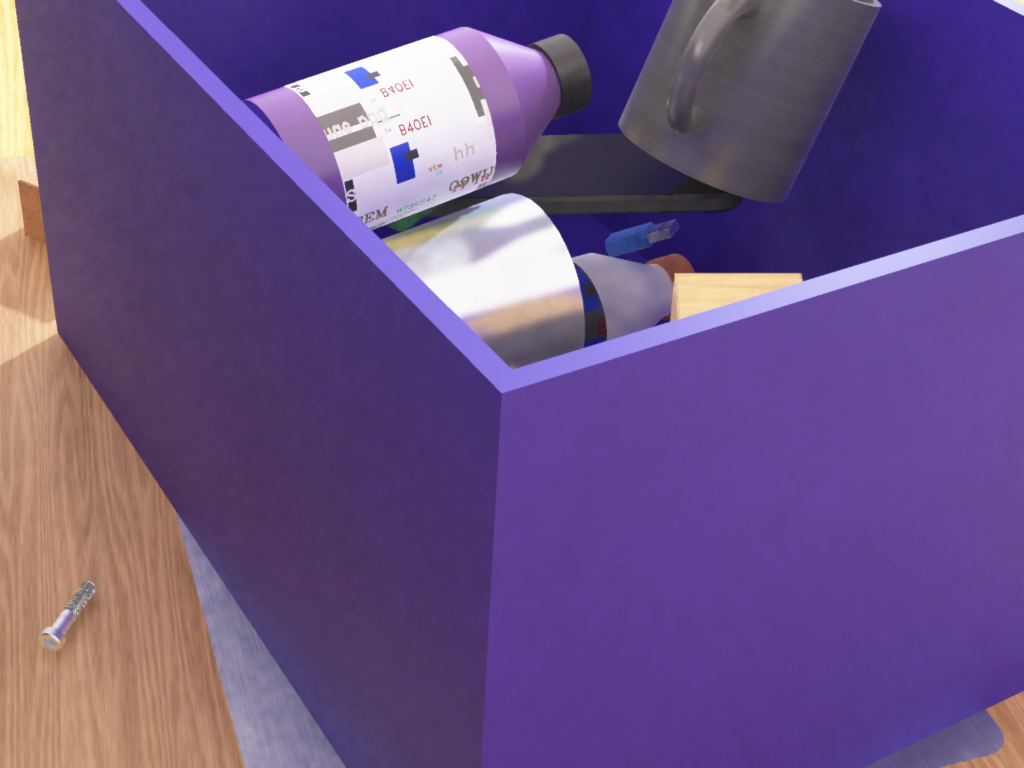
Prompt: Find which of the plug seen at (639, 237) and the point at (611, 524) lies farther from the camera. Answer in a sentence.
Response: In terms of distance to the camera, between the plug seen at (639, 237) and the point at (611, 524) the larger belongs to the plug seen at (639, 237).

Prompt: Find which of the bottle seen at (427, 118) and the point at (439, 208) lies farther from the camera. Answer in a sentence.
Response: In terms of distance to the camera, between the bottle seen at (427, 118) and the point at (439, 208) the larger belongs to the point at (439, 208).

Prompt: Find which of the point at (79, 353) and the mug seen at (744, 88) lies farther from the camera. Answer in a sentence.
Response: In terms of distance to the camera, between the point at (79, 353) and the mug seen at (744, 88) the larger belongs to the point at (79, 353).

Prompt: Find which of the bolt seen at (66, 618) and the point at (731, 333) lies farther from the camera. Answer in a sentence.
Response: In terms of distance to the camera, between the bolt seen at (66, 618) and the point at (731, 333) the larger belongs to the bolt seen at (66, 618).

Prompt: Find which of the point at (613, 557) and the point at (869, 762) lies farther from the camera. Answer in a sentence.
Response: In terms of distance to the camera, between the point at (613, 557) and the point at (869, 762) the larger belongs to the point at (869, 762).

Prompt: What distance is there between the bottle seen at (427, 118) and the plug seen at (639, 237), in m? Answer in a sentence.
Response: The 3D distance between the bottle seen at (427, 118) and the plug seen at (639, 237) comes to 0.209 meters.

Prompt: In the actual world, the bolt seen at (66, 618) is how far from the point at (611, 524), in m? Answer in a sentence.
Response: The bolt seen at (66, 618) and the point at (611, 524) are 0.273 meters apart.

